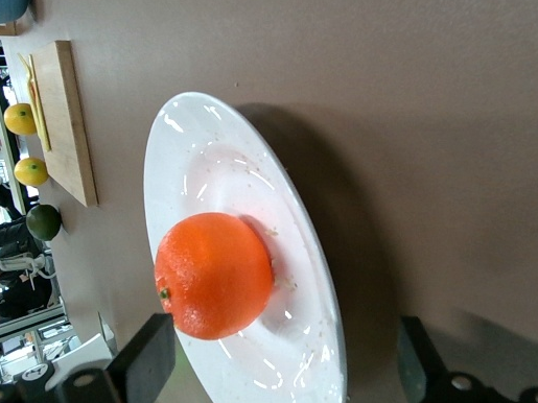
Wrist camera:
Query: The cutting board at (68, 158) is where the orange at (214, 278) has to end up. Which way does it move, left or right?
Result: left
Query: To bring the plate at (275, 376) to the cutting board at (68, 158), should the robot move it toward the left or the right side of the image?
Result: left
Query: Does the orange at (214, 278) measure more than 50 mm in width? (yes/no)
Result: yes
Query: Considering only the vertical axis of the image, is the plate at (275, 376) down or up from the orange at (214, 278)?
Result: down
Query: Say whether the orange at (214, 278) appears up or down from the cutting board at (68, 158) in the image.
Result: down
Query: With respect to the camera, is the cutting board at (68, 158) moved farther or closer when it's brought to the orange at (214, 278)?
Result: closer
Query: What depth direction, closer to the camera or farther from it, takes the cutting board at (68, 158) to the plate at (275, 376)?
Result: closer
